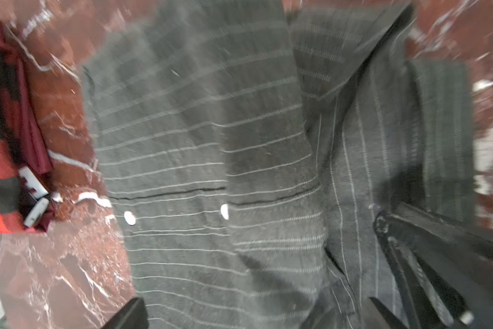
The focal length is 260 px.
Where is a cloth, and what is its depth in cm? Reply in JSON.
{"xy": [267, 123], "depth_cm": 12.1}
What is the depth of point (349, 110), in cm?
16.6
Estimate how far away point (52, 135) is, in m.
0.307
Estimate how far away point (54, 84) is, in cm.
28.8
